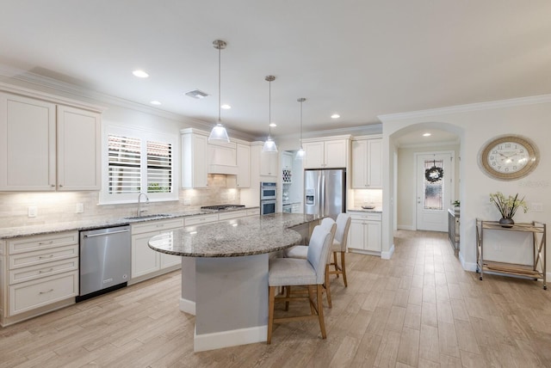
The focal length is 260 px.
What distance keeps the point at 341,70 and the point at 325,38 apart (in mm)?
700

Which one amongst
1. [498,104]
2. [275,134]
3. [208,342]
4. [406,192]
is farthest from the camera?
[406,192]

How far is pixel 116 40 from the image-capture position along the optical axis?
2387 mm

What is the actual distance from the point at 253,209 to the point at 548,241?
488cm

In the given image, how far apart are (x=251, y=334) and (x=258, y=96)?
3.03 meters

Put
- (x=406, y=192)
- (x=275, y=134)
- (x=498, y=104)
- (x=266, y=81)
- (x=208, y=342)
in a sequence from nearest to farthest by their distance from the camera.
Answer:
1. (x=208, y=342)
2. (x=266, y=81)
3. (x=498, y=104)
4. (x=275, y=134)
5. (x=406, y=192)

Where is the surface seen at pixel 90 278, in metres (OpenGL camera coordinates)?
(-2.19, -1.12, -3.12)

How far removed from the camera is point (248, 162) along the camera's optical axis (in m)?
6.05

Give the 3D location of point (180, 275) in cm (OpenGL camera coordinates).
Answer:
(-146, -141, -405)

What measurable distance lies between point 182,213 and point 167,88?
80.1 inches

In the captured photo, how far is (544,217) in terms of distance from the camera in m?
3.83

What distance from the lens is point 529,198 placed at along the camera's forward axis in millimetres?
3895

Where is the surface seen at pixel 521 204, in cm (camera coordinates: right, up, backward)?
(360, -30, -386)

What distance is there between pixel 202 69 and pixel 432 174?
7176 mm

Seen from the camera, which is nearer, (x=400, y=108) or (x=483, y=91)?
(x=483, y=91)

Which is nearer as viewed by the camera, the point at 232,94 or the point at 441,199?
the point at 232,94

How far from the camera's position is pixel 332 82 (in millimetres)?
3320

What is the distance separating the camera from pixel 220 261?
7.13 ft

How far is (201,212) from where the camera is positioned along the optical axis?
466 cm

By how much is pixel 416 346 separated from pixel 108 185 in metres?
4.23

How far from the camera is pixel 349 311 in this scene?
2.86 m

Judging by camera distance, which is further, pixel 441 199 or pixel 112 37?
pixel 441 199

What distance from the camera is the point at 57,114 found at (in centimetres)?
309
